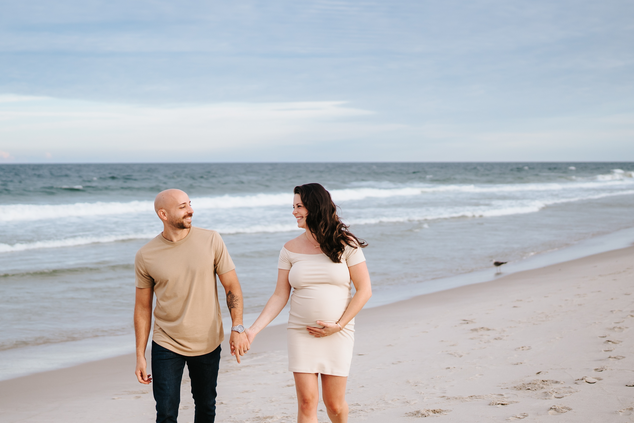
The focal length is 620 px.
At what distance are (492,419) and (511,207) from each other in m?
26.0

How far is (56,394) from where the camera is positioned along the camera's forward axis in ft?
19.2

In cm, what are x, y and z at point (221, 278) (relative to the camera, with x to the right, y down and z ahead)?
(-59, 42, 376)

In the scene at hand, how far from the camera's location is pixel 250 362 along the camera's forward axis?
6886mm

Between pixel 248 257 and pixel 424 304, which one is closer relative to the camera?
pixel 424 304

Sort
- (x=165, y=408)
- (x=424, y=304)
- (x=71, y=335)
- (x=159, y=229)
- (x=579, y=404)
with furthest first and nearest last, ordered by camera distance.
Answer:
(x=159, y=229) > (x=424, y=304) > (x=71, y=335) > (x=579, y=404) > (x=165, y=408)

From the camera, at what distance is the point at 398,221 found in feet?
79.0

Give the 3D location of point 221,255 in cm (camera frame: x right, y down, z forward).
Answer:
(-59, 27, 371)

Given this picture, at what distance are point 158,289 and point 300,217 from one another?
96 centimetres

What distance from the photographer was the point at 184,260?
357 centimetres

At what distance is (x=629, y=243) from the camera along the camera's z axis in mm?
16841

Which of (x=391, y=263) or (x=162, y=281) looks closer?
(x=162, y=281)

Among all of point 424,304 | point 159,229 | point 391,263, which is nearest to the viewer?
point 424,304

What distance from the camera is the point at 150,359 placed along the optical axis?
610cm

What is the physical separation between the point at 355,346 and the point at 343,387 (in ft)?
11.8

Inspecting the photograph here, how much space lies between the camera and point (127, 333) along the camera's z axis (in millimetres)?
8377

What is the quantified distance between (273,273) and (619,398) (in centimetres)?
865

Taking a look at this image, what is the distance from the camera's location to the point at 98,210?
90.5 feet

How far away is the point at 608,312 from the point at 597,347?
1834 millimetres

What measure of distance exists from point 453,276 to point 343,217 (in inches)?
502

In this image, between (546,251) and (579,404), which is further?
(546,251)

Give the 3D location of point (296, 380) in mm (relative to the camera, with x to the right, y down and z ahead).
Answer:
(-126, 974, 3540)

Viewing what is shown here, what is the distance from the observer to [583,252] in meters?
15.5
